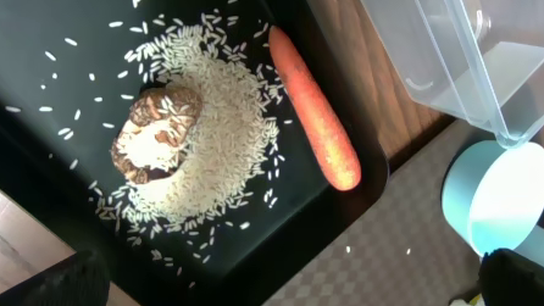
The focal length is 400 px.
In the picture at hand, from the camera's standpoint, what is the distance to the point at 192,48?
248mm

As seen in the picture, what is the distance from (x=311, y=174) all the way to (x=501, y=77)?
0.579 ft

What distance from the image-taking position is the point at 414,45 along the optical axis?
10.63 inches

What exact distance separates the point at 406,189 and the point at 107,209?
0.839 ft

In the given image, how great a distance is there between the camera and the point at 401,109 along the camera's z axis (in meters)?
0.339

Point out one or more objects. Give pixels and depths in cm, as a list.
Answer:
- black tray (26,32): 21.1 cm
- carrot (315,127): 28.2 cm

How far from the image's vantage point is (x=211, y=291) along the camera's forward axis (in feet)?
1.016

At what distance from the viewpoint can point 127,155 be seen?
23.8 centimetres

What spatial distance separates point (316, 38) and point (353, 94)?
0.152 ft

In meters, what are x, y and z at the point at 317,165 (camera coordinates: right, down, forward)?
(0.037, 0.009, 0.318)

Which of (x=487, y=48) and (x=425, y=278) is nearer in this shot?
(x=487, y=48)

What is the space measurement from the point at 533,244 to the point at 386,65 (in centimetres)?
26.4

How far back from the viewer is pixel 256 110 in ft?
0.914

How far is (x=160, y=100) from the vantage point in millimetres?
228

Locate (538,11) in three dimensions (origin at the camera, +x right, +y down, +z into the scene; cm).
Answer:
(21.5, -11.4, 29.8)

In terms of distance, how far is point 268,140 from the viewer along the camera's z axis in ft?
0.956

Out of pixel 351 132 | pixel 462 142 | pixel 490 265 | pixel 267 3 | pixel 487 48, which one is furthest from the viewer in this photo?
pixel 462 142

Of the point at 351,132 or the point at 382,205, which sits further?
the point at 382,205
